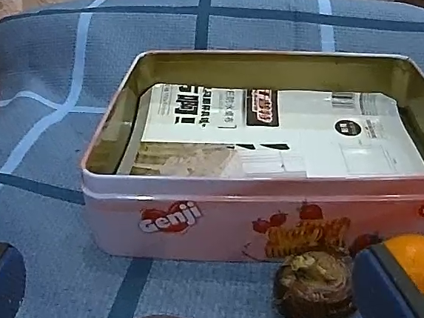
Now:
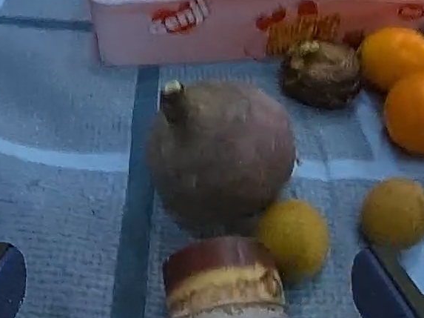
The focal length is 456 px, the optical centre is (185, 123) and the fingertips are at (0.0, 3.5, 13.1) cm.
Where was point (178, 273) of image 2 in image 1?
out of view
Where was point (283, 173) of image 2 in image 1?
out of view
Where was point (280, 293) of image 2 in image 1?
out of view
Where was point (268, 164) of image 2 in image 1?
out of view
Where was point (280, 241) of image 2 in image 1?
out of view
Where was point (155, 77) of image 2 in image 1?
[144, 274]
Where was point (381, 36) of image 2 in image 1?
[392, 246]
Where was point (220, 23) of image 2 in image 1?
[214, 224]
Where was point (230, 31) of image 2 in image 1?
[226, 232]
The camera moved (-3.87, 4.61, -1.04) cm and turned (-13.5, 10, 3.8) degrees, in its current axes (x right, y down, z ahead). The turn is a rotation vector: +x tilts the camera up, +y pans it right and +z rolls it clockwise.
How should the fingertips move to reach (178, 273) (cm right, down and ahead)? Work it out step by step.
Same point in image 1: out of view, so can't triangulate
Depth ~ 11.9 cm
Right of the camera ~ -0.2 cm
Down from the camera ~ 4.1 cm
From the fingertips = (right, down, depth) - fingertips = (-0.2, 4.1, 11.9) - (0.0, 3.5, 13.1) = (-0.2, 0.6, -1.2) cm
Would closing now pinch that exact spot? yes
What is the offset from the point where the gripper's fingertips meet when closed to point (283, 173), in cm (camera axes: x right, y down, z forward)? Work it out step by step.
Same point in image 1: out of view, so can't triangulate
Depth ~ 14.3 cm
Right of the camera = (x - centre x) * depth / focal length = (283 - 185) * 14.3 / 456 = 3.1 cm
Down from the camera = (y - centre y) * depth / focal length = (173 - 123) * 14.3 / 456 = 1.6 cm
From the fingertips = (right, down, depth) - fingertips = (3.1, 1.6, 14.3) - (0.0, 3.5, 13.1) = (3.1, -1.9, 1.2) cm
Would closing now pinch that exact spot? no
